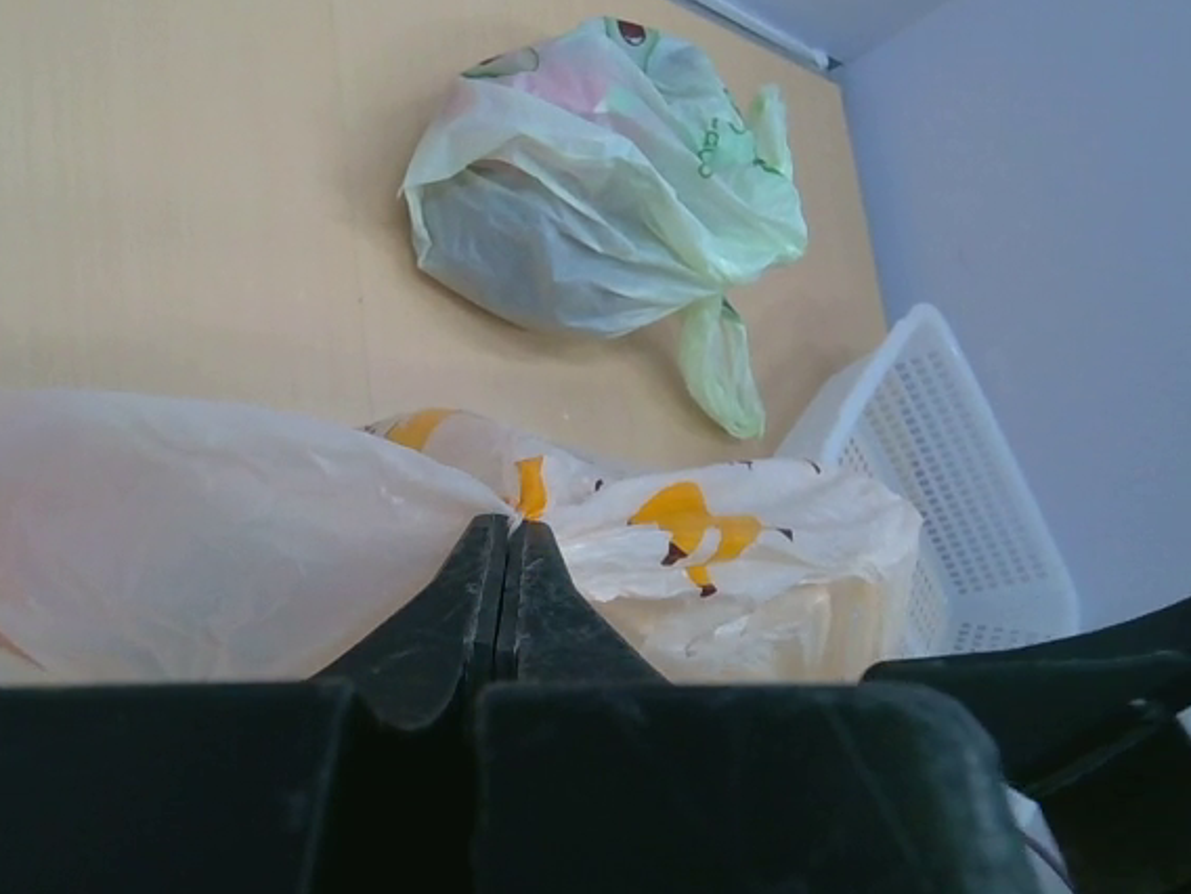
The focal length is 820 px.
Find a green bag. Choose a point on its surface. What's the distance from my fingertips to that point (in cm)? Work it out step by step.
Where the fingertips would meet: pixel (512, 533), depth ≈ 14.9 cm
Green bag: pixel (581, 202), depth ≈ 43.7 cm
Forward = object depth - fingertip depth = 43.7 - 14.9 = 28.8 cm
Right of the fingertips ≈ 2.6 cm
Down from the fingertips ≈ -14.5 cm
Total distance = √(forward² + right² + down²) = √(28.8² + 2.6² + (-14.5)²) = 32.3 cm
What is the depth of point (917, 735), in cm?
3.3
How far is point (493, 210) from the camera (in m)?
0.437
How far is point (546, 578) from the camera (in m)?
0.111
